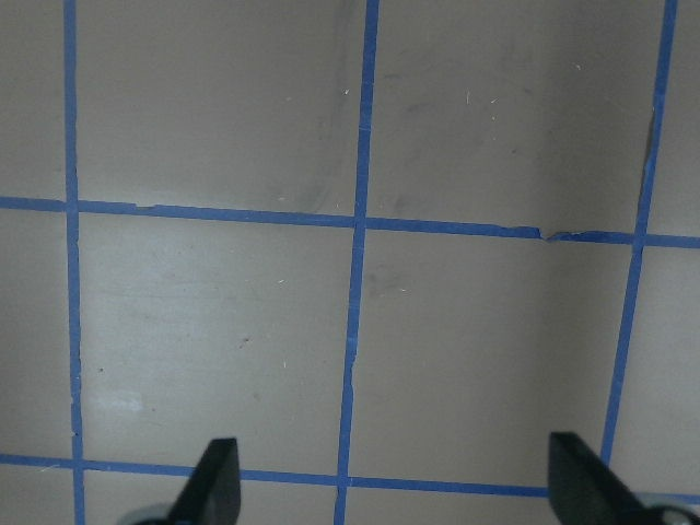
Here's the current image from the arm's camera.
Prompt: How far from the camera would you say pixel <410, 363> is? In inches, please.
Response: 17.7 inches

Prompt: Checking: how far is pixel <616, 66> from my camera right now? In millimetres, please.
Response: 408 millimetres

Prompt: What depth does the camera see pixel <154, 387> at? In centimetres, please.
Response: 45.6 centimetres

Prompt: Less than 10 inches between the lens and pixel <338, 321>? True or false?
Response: false

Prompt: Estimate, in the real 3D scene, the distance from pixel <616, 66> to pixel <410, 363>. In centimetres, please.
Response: 29.9 centimetres

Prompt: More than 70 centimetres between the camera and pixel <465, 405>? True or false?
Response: false

